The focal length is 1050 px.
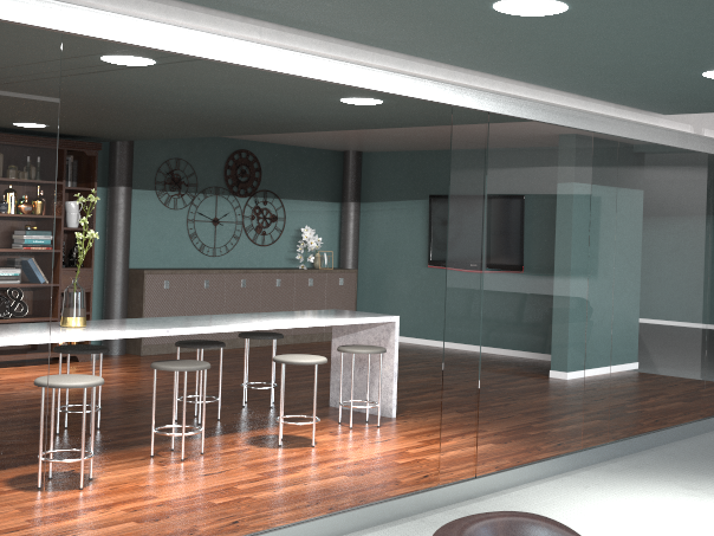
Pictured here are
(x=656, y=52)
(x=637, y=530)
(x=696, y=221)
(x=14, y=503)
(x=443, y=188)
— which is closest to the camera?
(x=14, y=503)

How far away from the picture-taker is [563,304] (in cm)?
564

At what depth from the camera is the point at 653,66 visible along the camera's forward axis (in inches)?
175

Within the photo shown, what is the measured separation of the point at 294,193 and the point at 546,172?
6.89 metres

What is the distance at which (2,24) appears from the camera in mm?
3273

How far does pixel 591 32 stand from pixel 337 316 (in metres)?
3.59

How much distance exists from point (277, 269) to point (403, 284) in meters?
1.56

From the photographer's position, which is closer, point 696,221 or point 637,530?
point 637,530

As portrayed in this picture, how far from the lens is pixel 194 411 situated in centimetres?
731

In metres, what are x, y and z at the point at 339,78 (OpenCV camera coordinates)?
(-0.07, -0.78, 4.30)

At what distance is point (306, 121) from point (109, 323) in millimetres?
2182

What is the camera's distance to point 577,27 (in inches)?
145

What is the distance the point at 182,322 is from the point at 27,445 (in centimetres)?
284

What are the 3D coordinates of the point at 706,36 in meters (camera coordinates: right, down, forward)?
(1.28, -0.85, 3.72)

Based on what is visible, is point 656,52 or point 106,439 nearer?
point 656,52

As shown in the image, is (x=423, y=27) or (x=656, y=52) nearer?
(x=423, y=27)

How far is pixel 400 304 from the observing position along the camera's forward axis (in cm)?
1224

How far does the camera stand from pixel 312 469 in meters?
5.65

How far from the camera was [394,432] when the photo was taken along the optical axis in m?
6.72

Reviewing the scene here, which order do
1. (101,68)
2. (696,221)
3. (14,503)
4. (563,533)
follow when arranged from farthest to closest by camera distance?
(696,221) → (101,68) → (14,503) → (563,533)

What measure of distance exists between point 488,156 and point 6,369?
8.53 ft

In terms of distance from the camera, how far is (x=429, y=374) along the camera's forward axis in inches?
374

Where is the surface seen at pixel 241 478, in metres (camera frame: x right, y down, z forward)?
(-0.58, 1.06, 5.41)
